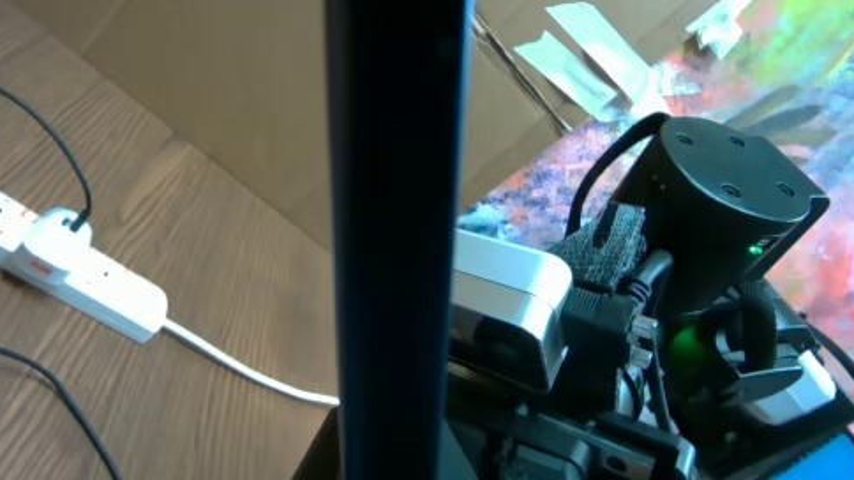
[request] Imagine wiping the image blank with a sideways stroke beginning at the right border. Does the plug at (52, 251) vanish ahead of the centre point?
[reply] no
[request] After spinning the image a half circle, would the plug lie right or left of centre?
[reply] right
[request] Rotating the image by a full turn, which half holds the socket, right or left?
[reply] left
